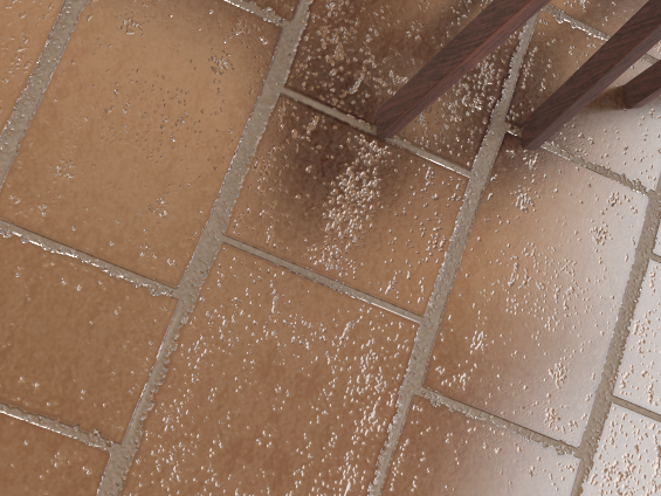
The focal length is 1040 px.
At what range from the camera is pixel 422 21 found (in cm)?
201

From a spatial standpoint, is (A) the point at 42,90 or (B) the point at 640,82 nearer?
(A) the point at 42,90

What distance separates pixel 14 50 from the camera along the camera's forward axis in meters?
1.79

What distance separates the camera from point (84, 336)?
69.5 inches

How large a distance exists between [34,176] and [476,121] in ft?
2.74

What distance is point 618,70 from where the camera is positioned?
168 centimetres

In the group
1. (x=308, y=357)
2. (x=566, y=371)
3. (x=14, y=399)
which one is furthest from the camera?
(x=566, y=371)

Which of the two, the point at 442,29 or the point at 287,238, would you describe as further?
the point at 442,29

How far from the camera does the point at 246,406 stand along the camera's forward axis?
72.0 inches

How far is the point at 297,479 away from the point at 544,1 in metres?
0.92

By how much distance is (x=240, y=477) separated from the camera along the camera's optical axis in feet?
5.94

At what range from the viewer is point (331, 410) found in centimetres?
187

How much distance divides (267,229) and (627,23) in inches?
28.1

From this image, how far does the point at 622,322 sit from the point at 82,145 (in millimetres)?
1089

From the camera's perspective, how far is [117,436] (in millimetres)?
1763

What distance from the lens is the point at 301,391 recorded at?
1.86 metres

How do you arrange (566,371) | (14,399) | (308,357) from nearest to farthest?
(14,399) → (308,357) → (566,371)

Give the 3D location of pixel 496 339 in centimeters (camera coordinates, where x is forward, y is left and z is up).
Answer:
(197, -32, -17)

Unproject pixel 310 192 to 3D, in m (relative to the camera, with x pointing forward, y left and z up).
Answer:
(1.91, 0.04, 0.10)

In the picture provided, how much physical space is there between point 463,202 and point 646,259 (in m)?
0.41

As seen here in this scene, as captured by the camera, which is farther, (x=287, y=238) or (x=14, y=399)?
(x=287, y=238)

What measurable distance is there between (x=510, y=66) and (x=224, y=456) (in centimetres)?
93

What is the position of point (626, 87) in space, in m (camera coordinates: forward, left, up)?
(2.11, -0.61, 0.33)
